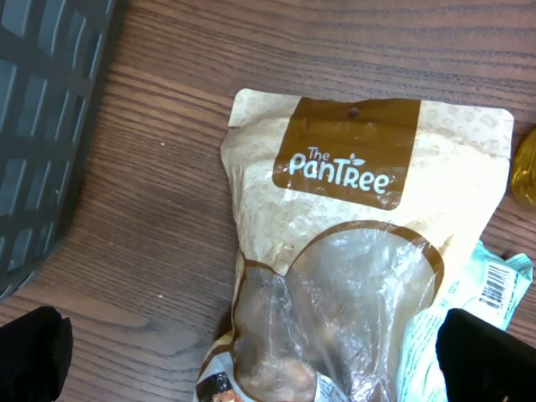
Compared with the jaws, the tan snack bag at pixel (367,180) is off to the right.
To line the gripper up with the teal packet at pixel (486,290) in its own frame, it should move 14.6 centimetres right and 7.1 centimetres down.
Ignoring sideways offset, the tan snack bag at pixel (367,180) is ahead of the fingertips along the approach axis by 10.9 centimetres.
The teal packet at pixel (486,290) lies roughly 19.1 centimetres from the fingertips.
